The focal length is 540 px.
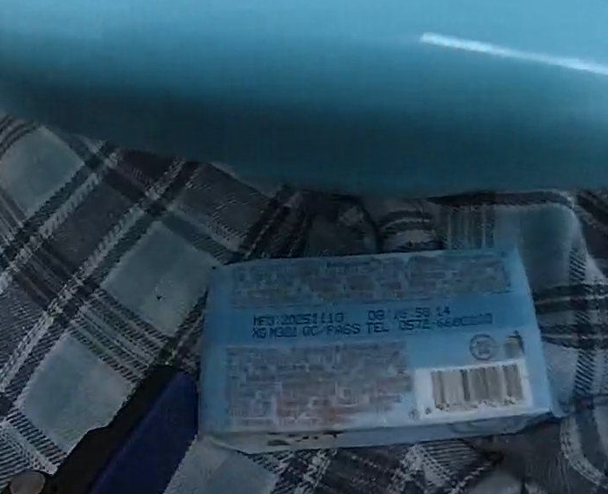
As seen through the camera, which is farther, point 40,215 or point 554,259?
point 40,215

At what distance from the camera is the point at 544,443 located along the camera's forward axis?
0.11 m

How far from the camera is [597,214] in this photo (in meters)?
0.15

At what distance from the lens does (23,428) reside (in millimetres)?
122

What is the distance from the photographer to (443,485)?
4.51 inches

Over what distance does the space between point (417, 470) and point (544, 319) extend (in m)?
0.05

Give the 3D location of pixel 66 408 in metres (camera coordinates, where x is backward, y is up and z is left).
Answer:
(-0.126, -0.042, 0.064)

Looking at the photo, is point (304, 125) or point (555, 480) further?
point (555, 480)

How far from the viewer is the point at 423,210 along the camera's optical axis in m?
0.15

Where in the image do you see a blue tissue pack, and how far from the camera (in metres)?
(379, 346), 0.111 metres

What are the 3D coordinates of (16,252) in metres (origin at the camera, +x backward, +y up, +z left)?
(-0.146, -0.003, 0.088)

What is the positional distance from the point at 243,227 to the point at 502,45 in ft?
0.41

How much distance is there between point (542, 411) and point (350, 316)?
0.05 metres

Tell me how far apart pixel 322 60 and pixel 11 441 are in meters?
0.13

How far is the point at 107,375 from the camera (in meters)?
0.13

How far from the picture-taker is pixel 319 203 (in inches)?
6.06

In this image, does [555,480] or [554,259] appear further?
[554,259]

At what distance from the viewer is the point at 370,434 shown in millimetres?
108
